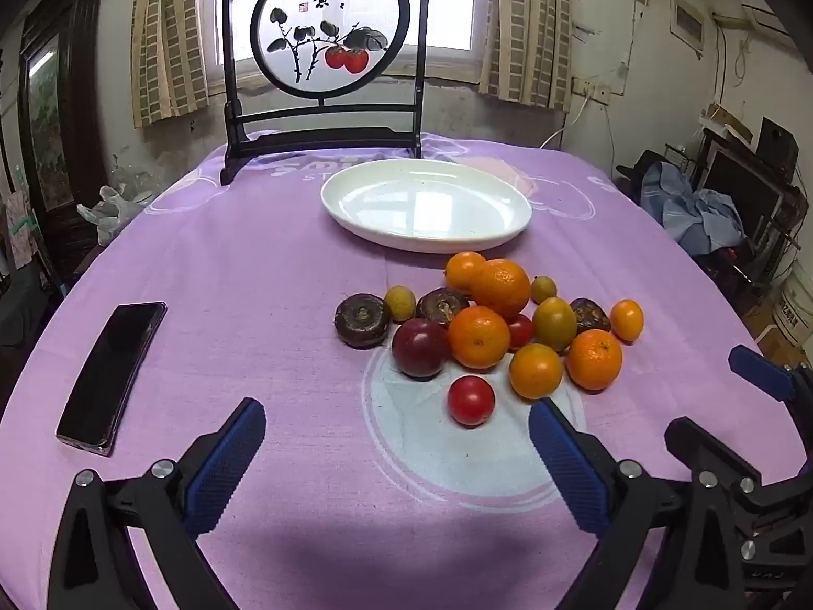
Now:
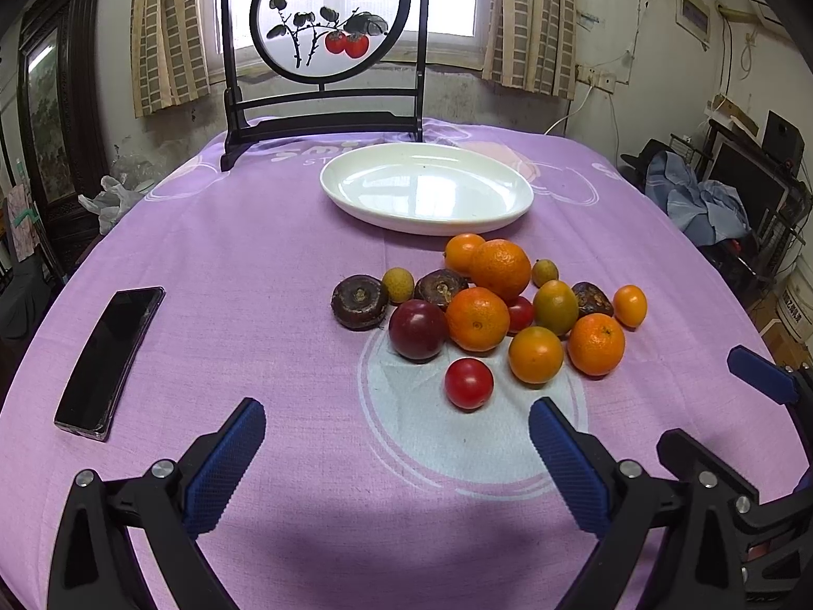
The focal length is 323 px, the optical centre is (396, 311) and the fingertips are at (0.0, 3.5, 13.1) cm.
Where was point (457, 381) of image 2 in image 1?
[460, 399]
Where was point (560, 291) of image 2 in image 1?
[559, 308]
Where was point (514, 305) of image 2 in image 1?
[514, 322]
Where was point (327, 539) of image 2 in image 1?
[333, 553]
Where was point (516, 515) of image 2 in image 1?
[518, 526]
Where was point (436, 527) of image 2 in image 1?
[440, 539]
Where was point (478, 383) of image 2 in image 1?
[479, 400]
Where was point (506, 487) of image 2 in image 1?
[507, 499]
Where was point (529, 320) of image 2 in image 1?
[529, 337]
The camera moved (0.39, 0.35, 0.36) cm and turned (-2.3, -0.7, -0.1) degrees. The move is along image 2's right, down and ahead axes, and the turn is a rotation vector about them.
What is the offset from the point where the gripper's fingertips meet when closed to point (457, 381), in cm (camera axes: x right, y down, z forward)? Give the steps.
Match in image 1: (460, 399)
Lens distortion: small
Without the rotation = (460, 399) rotated by (2.3, 0.7, 0.1) degrees = (463, 386)
Shift in x = 463 - 457 = 6 px, too small to triangulate
Estimated depth ~ 18.2 cm
Right of the camera ~ 3.6 cm
Down from the camera ~ 4.1 cm
From the fingertips = (right, down, depth) - fingertips = (3.6, 4.1, 18.2) - (0.0, 3.5, 13.1) = (3.6, 0.6, 5.1) cm
Between the fingers? no
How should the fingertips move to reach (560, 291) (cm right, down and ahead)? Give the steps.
Match in image 1: (559, 308)
Lens distortion: small
Without the rotation = (559, 308) rotated by (2.3, 0.7, 0.1) degrees = (564, 295)
Shift in x = 564 - 560 = 4 px, too small to triangulate
Estimated depth ~ 21.9 cm
Right of the camera ~ 12.3 cm
Down from the camera ~ -1.5 cm
From the fingertips = (right, down, depth) - fingertips = (12.3, -1.5, 21.9) - (0.0, 3.5, 13.1) = (12.3, -5.0, 8.8) cm
Between the fingers? no
